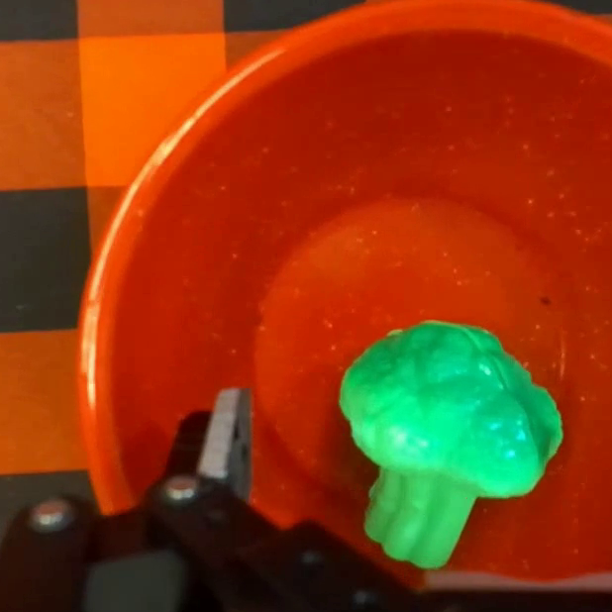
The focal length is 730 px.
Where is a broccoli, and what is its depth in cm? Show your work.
Pixel: (452, 415)
Edges: (363, 353), (485, 496)
Span in the image = √((485 - 363)² + (496 - 353)²) = 188 px
Real span ≈ 4.4 cm
Depth = focal length × real span / span in the image = 730 × 4.4 / 188 = 17.1 cm
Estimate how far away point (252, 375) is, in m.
0.21
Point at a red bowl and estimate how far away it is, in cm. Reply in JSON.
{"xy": [456, 162], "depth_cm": 19.6}
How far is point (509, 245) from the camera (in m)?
0.21
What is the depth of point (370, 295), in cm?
21.1
